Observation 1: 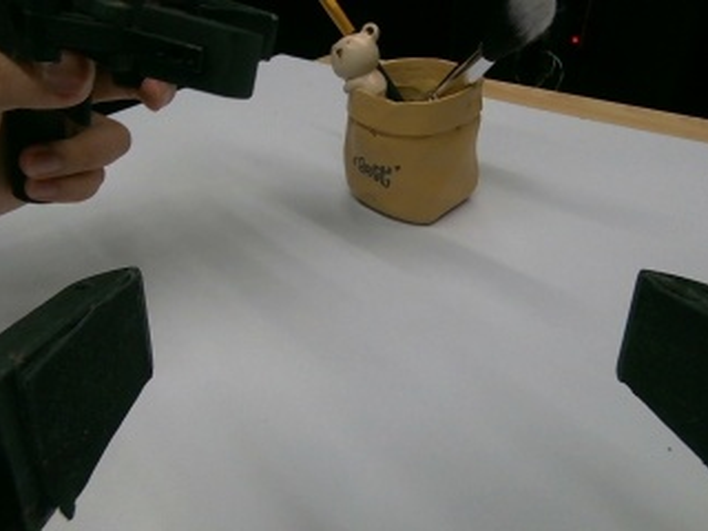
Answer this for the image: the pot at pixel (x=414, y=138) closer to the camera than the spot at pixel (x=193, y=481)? No.
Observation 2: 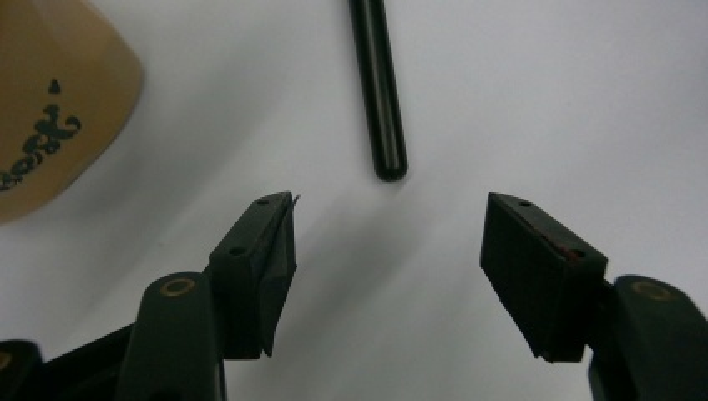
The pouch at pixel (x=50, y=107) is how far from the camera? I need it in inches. Roughly 3.3 inches.
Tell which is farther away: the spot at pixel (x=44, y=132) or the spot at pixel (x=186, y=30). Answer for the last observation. The spot at pixel (x=186, y=30).
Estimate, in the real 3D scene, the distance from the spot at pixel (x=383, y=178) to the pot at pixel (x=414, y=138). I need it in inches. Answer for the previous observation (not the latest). Roughly 1.3 inches.
